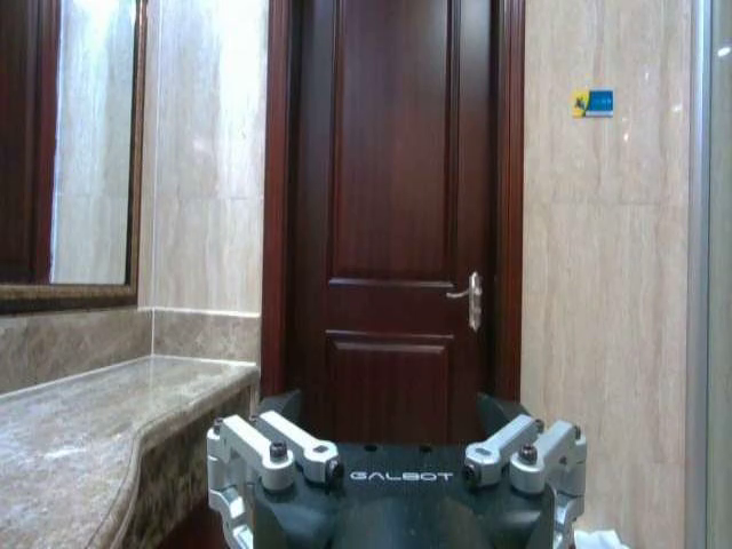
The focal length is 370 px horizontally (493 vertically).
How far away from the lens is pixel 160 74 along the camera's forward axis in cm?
125.9

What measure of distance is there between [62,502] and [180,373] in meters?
0.61

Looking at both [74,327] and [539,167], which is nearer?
[74,327]

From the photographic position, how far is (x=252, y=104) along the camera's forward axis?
1.24 meters

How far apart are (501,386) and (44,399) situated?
44.61 inches

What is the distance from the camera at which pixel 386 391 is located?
1.27m

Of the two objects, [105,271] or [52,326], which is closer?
[52,326]

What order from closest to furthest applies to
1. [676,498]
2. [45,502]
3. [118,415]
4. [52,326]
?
[45,502]
[118,415]
[52,326]
[676,498]

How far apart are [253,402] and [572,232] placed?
1.08 metres

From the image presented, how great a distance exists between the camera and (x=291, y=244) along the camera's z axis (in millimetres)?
1242

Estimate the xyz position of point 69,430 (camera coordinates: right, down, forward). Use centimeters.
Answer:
(-50.6, 18.9, 60.8)

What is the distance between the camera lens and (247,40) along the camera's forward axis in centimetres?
124.8

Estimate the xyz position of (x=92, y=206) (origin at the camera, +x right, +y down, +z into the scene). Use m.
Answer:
(-0.951, -0.180, 1.238)

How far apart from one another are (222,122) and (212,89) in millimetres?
95

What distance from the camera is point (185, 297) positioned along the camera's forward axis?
1.21 meters

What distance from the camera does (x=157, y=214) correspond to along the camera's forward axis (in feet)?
4.04

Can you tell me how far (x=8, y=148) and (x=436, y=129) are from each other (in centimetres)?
118.5

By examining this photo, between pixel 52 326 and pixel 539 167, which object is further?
pixel 539 167

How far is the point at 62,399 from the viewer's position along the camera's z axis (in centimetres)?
74.7

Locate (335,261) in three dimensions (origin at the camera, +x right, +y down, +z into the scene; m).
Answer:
(-0.134, -0.043, 1.290)

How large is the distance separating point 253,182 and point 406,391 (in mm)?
733

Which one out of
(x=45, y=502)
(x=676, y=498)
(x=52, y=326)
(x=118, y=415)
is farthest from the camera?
(x=676, y=498)

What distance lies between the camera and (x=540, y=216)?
1.17 meters
